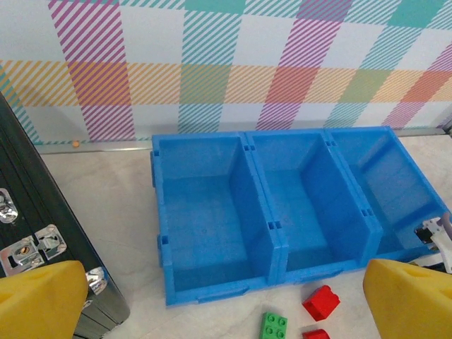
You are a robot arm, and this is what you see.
Along the approach axis, how far is the black case at column 37, row 198 ahead of the jaws? Report lengths in mm.
Answer:
Still 135 millimetres.
Along the approach axis, how far is the small green lego at column 273, row 328 ahead of the jaws? Report lengths in mm.
Answer:
Still 183 millimetres.
Along the approach axis, how far is the blue tray at column 263, row 210 ahead of the jaws? Report lengths in mm.
Answer:
Still 259 millimetres.
The blue tray at column 263, row 210, relative to the gripper: left side or right side?
Answer:
right
how much do i slide the jaws over and up or down so they're lined up on the small green lego at column 273, row 328
Report lengths in mm.
Answer:
I'd say 73 millimetres to the right and 299 millimetres down.
Should the hand be moved left or right to match up with the black case at column 37, row 198?
Answer:
Left, I think.
